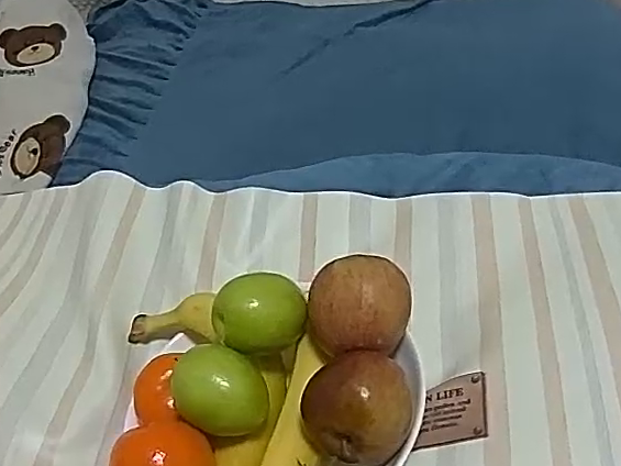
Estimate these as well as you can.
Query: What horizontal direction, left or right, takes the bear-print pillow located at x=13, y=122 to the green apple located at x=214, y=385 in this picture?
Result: right
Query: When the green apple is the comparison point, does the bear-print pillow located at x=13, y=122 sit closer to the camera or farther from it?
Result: farther
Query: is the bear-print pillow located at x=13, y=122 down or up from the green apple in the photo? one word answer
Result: up
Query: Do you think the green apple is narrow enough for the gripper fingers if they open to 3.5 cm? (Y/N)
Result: N
